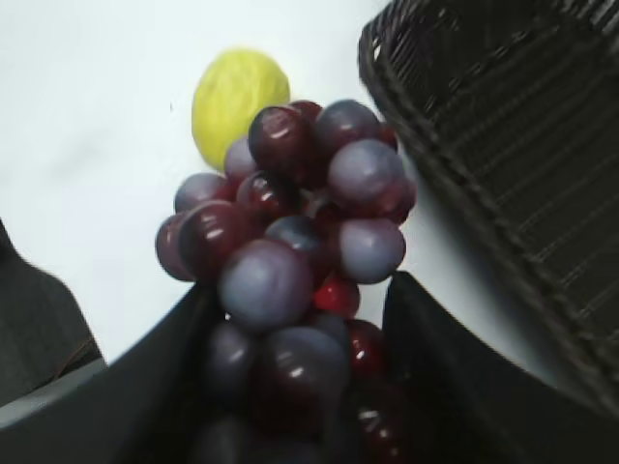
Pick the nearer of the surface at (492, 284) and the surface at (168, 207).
the surface at (492, 284)

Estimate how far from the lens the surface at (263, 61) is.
approximately 33.2 centimetres

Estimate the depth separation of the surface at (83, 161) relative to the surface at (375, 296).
approximately 6.4 centimetres

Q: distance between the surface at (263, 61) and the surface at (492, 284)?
approximately 21.5 centimetres

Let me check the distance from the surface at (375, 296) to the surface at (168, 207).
approximately 17.2 centimetres

